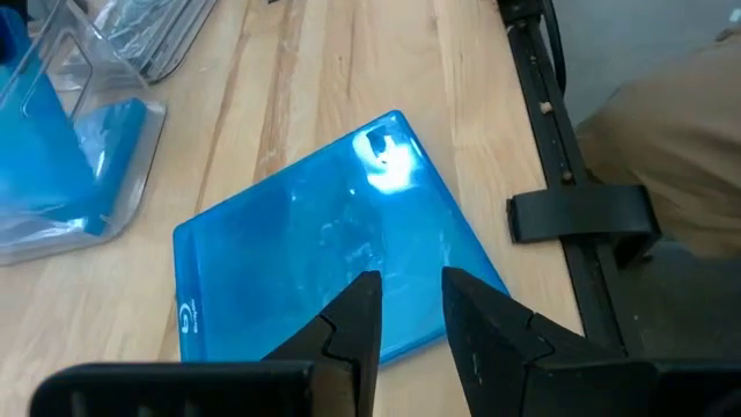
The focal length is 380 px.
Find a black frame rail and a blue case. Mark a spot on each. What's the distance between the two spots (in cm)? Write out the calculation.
Black frame rail: at (587, 213), depth ≈ 17.8 cm
Blue case: at (353, 213), depth ≈ 21.2 cm
Difference in the image plane ≈ 11.4 cm
Depth difference = 21.2 - 17.8 = 3.4 cm
Straight-line distance = √(difference in the image plane² + depth difference²) = √(11.4² + 3.4²) = 11.9 cm
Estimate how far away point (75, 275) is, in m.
0.287
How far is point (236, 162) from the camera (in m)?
0.284
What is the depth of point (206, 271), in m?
0.221
